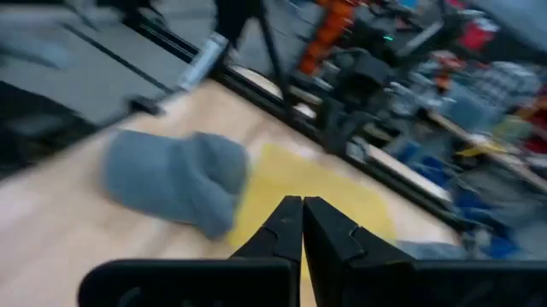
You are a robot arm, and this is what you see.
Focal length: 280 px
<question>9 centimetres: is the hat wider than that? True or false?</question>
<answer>true</answer>
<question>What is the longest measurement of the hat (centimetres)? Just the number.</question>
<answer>17.6</answer>
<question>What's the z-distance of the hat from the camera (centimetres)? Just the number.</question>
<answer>34.5</answer>
